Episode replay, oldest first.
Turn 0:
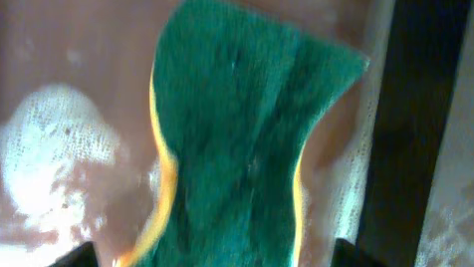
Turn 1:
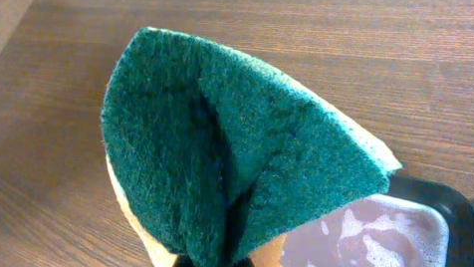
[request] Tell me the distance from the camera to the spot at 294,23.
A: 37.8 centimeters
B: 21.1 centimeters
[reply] A: 37.8 centimeters
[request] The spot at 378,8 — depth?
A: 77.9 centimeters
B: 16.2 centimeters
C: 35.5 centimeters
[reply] C: 35.5 centimeters
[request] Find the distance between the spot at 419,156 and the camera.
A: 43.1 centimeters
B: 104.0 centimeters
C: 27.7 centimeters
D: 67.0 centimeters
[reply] C: 27.7 centimeters
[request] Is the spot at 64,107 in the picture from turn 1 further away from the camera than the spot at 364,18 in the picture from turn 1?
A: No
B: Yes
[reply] B: Yes
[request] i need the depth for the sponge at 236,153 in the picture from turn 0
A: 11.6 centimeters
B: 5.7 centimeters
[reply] A: 11.6 centimeters
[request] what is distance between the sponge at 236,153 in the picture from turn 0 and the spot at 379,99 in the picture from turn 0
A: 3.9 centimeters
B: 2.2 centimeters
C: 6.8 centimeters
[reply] C: 6.8 centimeters
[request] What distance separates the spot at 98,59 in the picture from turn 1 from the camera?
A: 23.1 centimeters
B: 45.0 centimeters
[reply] B: 45.0 centimeters
